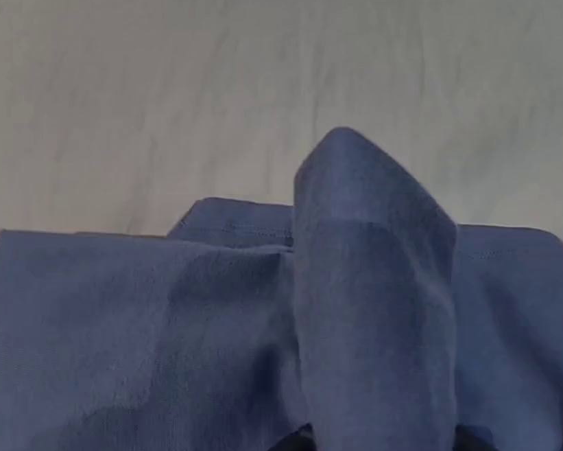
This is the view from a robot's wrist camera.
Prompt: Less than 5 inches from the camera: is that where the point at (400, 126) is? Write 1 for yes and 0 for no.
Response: 0

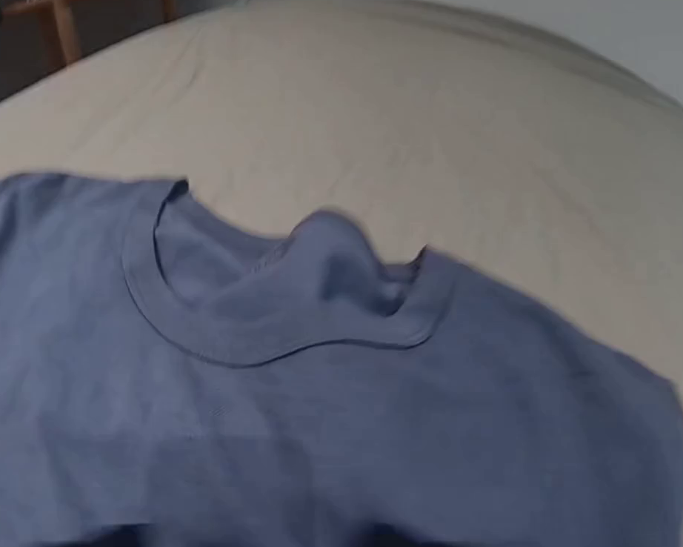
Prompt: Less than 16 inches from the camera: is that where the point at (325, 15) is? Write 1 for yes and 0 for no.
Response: 0

